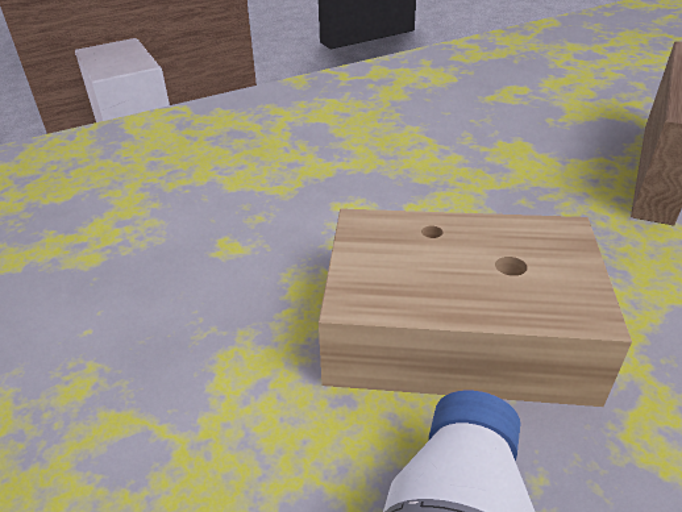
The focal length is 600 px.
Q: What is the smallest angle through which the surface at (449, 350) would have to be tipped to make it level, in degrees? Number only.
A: 90
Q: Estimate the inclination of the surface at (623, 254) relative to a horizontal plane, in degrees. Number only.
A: 0
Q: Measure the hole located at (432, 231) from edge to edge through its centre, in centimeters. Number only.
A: 1
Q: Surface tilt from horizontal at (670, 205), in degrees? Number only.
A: 90
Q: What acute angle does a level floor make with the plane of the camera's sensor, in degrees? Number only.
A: 53
